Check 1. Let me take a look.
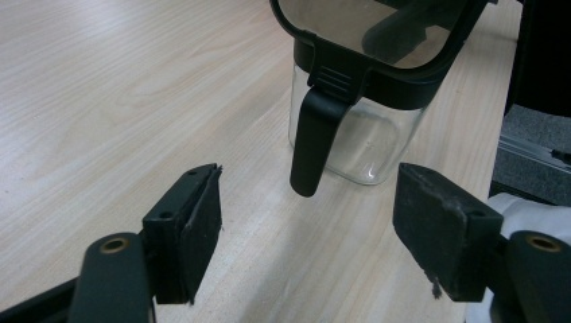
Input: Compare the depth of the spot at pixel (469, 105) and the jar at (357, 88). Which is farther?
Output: the spot at pixel (469, 105)
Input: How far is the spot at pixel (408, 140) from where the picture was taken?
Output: 16.1 cm
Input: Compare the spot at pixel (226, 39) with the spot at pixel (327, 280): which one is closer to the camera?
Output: the spot at pixel (327, 280)
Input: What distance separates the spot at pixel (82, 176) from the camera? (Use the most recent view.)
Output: 18.1 cm
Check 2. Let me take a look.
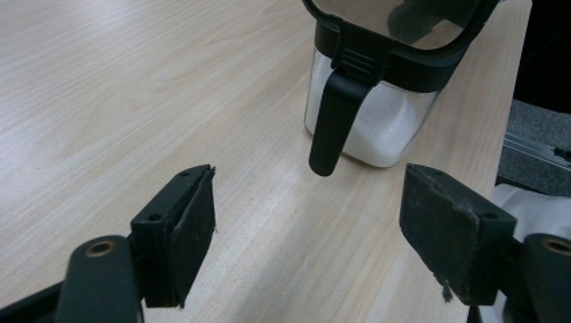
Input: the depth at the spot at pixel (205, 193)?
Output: 8.8 cm
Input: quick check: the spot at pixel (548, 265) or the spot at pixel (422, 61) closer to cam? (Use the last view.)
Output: the spot at pixel (548, 265)
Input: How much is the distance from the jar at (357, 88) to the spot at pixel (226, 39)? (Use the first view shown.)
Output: 21.4 cm
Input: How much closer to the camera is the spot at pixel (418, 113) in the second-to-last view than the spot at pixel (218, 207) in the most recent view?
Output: 2.8 cm
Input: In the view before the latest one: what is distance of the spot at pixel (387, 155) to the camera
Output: 16.5 cm
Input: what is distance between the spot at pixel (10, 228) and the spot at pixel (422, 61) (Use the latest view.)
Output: 22.0 cm
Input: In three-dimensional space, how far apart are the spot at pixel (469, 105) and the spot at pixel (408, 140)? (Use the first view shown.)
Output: 12.9 cm
